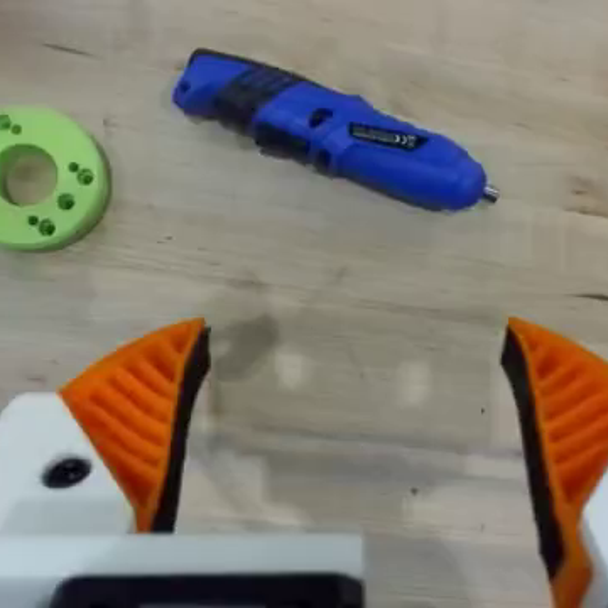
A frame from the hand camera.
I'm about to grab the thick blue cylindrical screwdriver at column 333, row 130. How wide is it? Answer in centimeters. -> approx. 5.0 centimeters
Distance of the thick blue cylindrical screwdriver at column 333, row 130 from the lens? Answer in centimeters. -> approx. 37.1 centimeters
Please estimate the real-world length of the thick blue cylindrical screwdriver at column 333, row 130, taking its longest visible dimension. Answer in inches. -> approx. 8.6 inches
